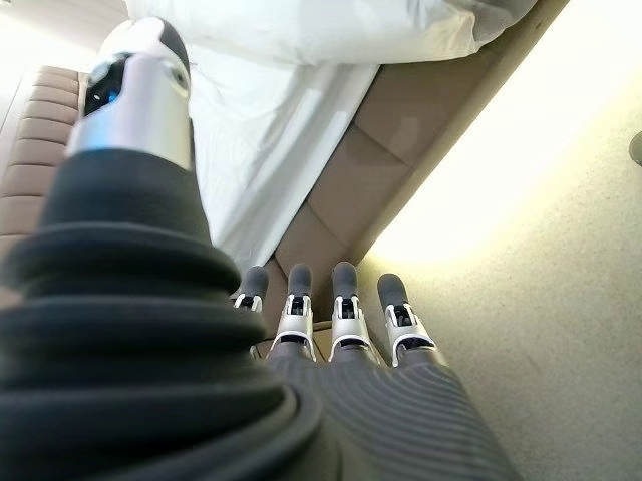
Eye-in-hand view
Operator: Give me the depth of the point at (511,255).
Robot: 22.0 inches
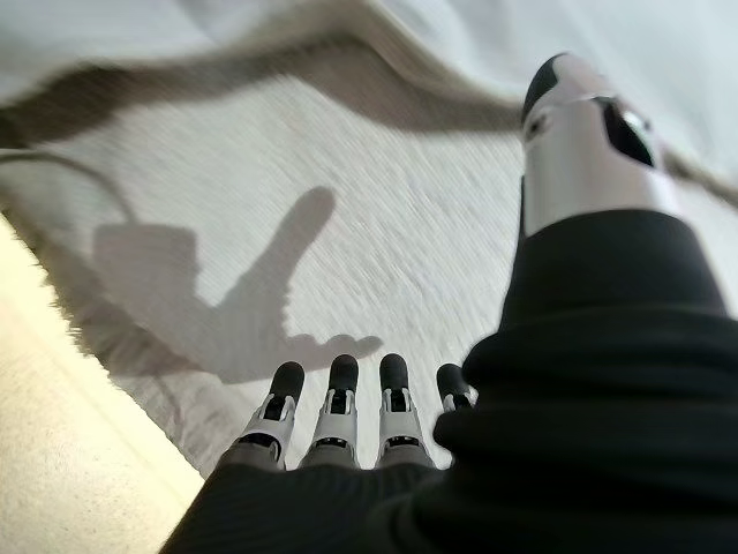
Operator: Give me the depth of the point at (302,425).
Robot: 7.6 inches
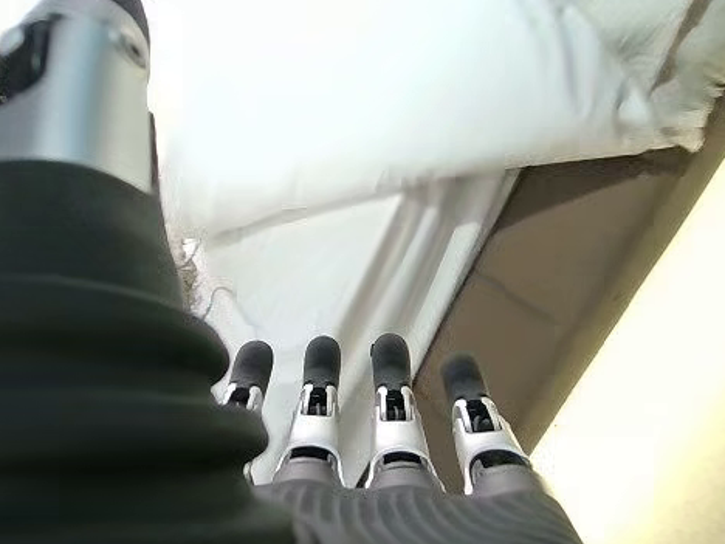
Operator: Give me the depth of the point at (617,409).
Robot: 27.0 inches
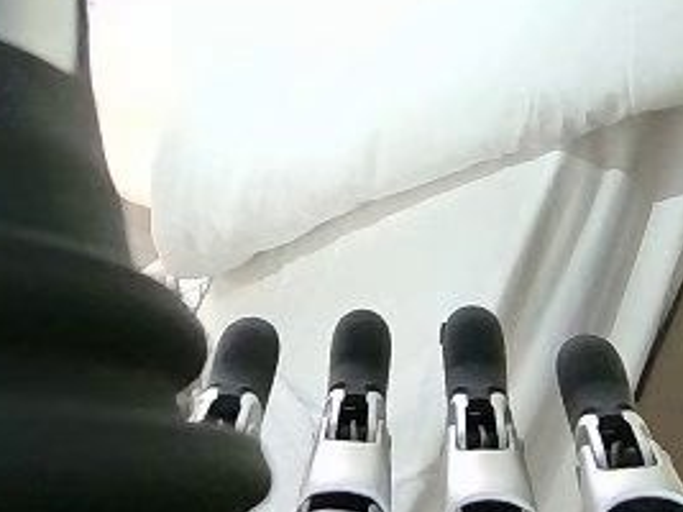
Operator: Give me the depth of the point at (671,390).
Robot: 25.9 inches
